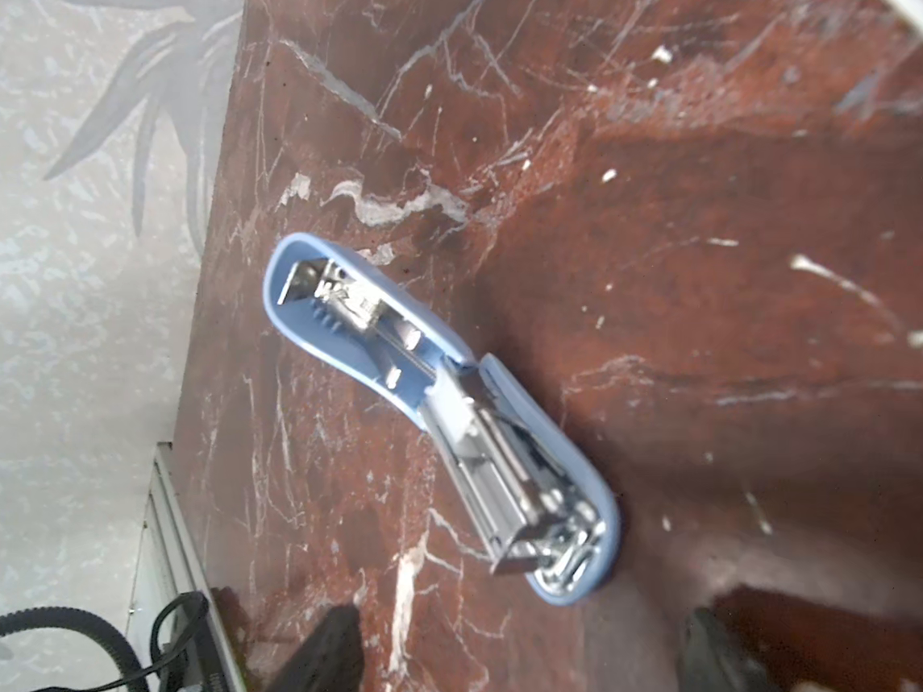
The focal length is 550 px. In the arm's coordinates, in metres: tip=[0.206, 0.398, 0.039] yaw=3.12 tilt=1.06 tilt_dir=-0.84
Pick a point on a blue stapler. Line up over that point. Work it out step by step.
Blue stapler: pixel (535, 493)
Spot straight below the gripper: (611, 603)
Offset right in the picture ≈ -0.005 m
Offset up in the picture ≈ 0.021 m
Picture right, in the arm's axes = (cos(yaw), sin(yaw)) = (cos(3.12), sin(3.12)) = (-1.000, 0.022)
Picture up, in the arm's axes = (-sin(yaw), cos(yaw)) = (-0.022, -1.000)
Move = offset right × picture right + offset up × picture up = -0.005 × (-1.000, 0.022) + 0.021 × (-0.022, -1.000) = (0.005, -0.021) m
New position = tip + move = (0.206, 0.398) + (0.005, -0.021) = (0.211, 0.377) m
Distance to move = √(0.005² + (-0.021)²) = 0.022 m
Lined up to begin with (within 0.02 m)? 0.022 ≥ 0.02, so no
